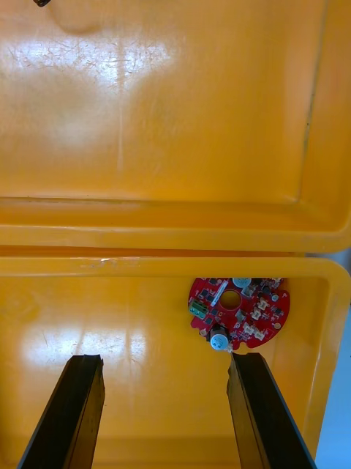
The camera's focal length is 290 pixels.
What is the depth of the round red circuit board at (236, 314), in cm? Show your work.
Real size ≈ 8.5 cm
Opposite edges: (194, 314), (287, 314)
Apparent size = 287 - 194 = 93 px
Distance = focal length × real size / apparent size = 290 × 8.5 / 93 = 26.5 cm
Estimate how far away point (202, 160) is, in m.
0.24
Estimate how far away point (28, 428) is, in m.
0.32
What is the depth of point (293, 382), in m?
0.25
